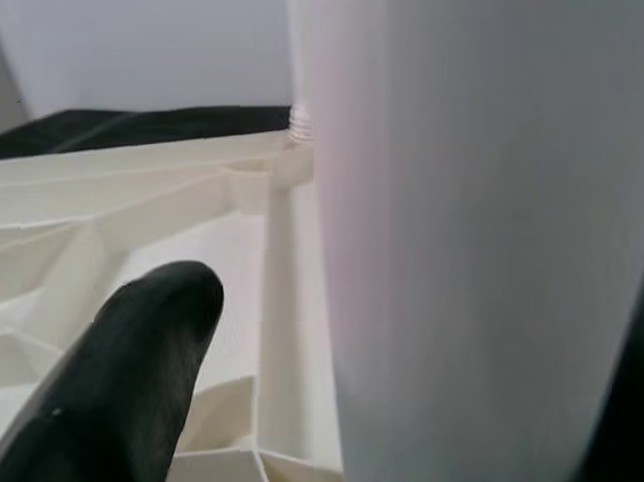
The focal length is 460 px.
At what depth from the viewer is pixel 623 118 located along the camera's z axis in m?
0.072

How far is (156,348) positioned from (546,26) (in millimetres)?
70

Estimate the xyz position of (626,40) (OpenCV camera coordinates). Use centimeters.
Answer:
(4.0, -2.6, 6.0)

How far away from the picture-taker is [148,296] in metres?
0.072

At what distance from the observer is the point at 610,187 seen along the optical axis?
77mm

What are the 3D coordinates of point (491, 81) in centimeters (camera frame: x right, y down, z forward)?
(2.4, -2.3, 6.6)

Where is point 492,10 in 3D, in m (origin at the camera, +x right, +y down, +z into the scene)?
(0.024, -0.032, 0.063)

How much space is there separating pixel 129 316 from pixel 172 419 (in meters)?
0.031

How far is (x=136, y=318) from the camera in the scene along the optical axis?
0.218ft

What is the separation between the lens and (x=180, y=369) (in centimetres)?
9.0

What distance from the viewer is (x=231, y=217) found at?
0.964 feet

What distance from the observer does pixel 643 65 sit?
0.222 feet

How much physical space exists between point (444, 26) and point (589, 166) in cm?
3.2

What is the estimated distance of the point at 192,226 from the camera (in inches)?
11.50

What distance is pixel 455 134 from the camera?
70mm
